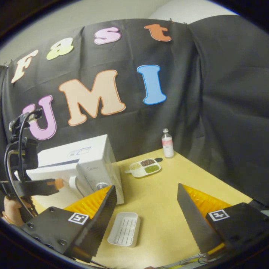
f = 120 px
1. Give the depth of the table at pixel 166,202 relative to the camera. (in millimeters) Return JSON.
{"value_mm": 367}
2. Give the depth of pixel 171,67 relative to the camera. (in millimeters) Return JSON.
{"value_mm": 678}
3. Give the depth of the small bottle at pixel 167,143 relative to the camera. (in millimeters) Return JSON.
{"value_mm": 656}
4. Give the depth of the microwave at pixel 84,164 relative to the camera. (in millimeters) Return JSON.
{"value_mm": 320}
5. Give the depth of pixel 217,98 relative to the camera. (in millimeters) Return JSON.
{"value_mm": 657}
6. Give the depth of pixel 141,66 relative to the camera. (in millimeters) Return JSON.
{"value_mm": 636}
